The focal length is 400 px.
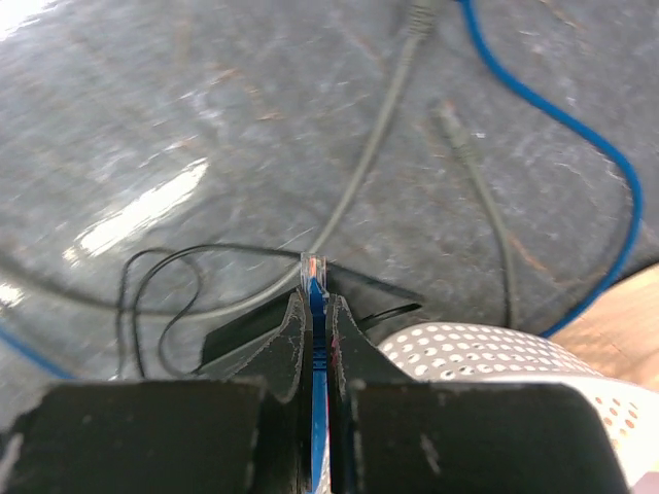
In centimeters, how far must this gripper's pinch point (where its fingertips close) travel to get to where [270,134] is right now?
13.3

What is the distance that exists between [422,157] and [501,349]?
134mm

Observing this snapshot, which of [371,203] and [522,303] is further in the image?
[522,303]

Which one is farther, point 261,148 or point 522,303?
point 522,303

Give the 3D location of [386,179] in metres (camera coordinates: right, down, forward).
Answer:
(0.039, -0.045, 0.266)

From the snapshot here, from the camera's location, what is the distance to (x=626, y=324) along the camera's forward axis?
331mm

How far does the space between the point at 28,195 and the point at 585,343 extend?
1.409ft

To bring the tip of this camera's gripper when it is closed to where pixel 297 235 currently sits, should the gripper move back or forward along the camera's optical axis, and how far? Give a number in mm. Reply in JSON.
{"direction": "forward", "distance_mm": 125}

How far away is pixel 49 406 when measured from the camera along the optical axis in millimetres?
33

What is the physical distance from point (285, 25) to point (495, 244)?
0.209 metres

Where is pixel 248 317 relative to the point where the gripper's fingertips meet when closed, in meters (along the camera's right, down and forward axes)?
(-0.053, 0.028, 0.133)

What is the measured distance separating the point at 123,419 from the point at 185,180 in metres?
0.232

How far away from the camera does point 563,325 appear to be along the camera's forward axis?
345mm

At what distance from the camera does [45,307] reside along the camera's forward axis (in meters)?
0.268

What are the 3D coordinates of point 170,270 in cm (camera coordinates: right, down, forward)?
(-10.6, 1.5, 27.1)

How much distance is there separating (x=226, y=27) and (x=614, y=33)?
235mm

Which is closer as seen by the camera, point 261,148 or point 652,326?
point 261,148

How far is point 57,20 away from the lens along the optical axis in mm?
201

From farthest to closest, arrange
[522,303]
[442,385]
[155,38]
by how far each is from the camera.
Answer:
[522,303] > [155,38] > [442,385]

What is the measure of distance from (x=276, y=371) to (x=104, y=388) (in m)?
0.048

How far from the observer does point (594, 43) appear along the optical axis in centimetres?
24.8

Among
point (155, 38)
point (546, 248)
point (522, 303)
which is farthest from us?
point (522, 303)

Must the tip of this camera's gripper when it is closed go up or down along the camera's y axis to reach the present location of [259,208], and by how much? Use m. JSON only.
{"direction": "up", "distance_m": 0.046}

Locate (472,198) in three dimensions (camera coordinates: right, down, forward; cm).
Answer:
(10.2, -3.5, 28.2)

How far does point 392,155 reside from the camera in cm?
26.0

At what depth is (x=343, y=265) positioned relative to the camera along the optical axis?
29.0cm

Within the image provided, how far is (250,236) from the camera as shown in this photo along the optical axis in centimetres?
26.9
